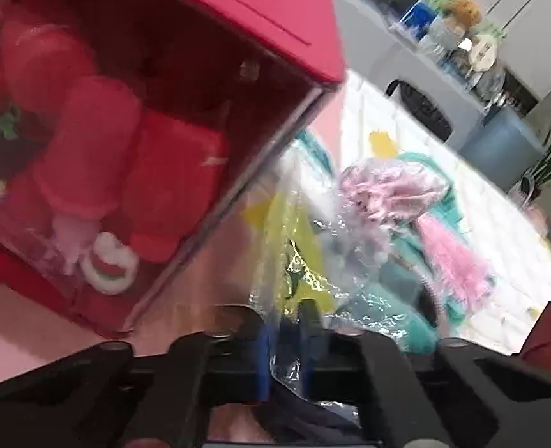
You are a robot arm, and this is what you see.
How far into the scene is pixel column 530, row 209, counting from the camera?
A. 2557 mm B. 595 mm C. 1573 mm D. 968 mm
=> C
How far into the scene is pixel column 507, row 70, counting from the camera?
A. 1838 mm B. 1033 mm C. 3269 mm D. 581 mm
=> A
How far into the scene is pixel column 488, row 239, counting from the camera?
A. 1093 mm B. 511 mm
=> B
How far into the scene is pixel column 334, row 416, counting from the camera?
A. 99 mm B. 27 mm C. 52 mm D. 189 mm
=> D
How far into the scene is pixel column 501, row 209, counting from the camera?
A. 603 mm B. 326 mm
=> A
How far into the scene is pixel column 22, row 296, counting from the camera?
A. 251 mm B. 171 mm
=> B
